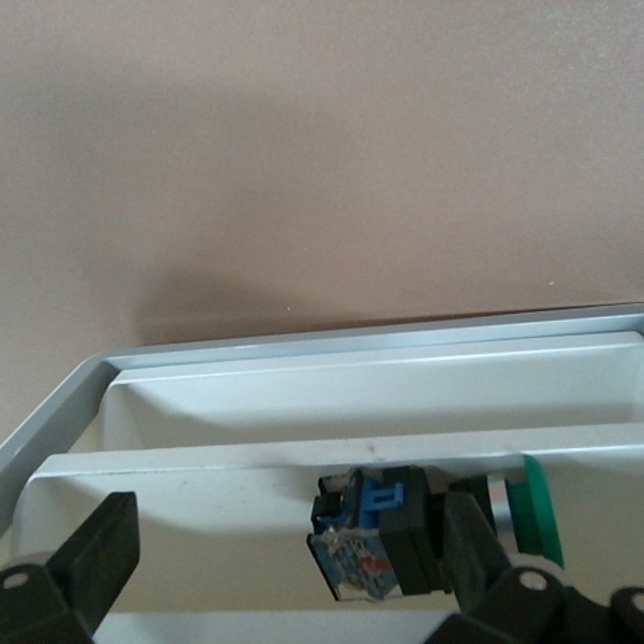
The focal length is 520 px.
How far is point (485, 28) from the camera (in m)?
0.195
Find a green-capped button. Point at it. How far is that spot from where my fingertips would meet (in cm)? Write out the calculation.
Where the fingertips would meet: at (292, 524), depth ≈ 16.4 cm
Green-capped button: at (535, 509), depth ≈ 15.4 cm
Forward = object depth − fingertip depth = 15.4 − 16.4 = -1.0 cm
Right of the fingertips ≈ 7.3 cm
Down from the fingertips ≈ -0.8 cm
Distance = √(forward² + right² + down²) = √((-1.0)² + 7.3² + (-0.8)²) = 7.4 cm
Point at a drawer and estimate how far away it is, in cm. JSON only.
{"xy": [374, 450], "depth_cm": 17.8}
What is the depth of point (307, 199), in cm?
23.4
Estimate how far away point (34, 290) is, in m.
0.274
